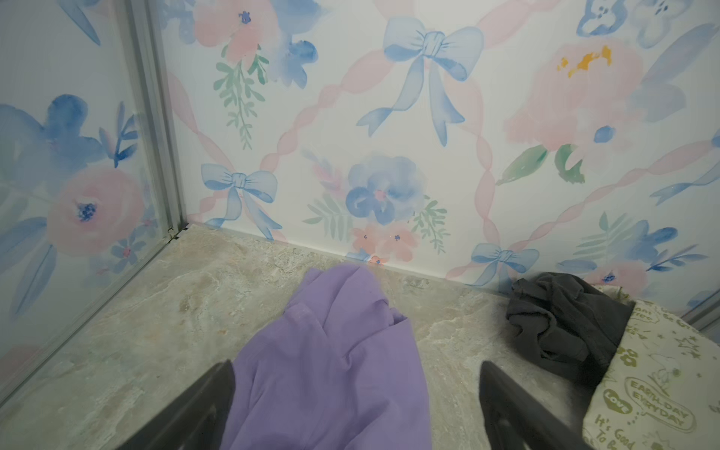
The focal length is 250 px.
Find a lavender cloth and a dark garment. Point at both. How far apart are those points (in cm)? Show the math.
Lavender cloth: pixel (331, 388), depth ≈ 30.5 cm
Dark garment: pixel (571, 322), depth ≈ 41.9 cm
Difference across the image ≈ 39.1 cm
Depth difference = 41.9 − 30.5 = 11.4 cm
Distance = √(difference across the image² + depth difference²) = √(39.1² + 11.4²) = 40.7 cm
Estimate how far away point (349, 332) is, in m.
0.355
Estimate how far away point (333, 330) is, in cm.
34.7
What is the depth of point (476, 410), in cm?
34.9
